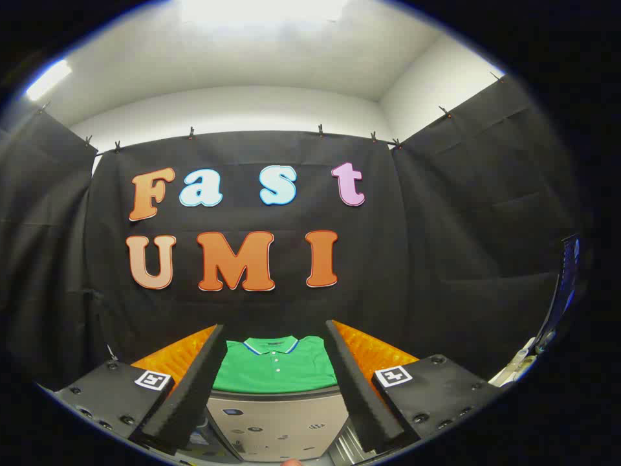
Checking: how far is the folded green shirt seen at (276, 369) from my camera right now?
~0.456 m

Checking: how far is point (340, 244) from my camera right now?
~1.136 m

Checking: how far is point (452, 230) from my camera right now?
~1.009 m

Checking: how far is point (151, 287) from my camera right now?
~0.798 m

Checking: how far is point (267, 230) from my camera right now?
~1.031 m

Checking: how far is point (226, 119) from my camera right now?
~1.723 m

